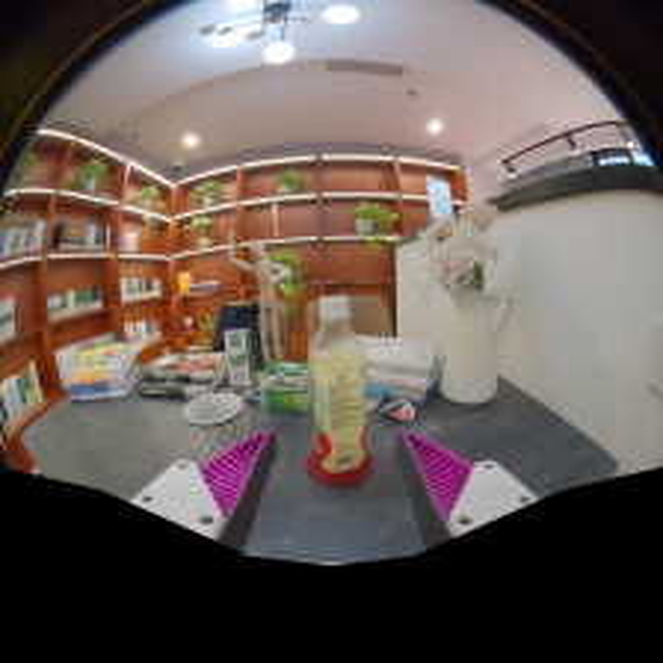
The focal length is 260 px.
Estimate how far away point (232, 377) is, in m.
0.55
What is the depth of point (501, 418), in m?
0.35
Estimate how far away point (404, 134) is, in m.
1.88
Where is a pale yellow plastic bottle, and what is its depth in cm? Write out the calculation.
Location: (335, 356)
Edges: (315, 384), (365, 384)
Span in the image = 365 − 315 = 50 px
Real span ≈ 5.2 cm
Distance from the camera = focal length × real span / span in the image = 260 × 5.2 / 50 = 27.0 cm
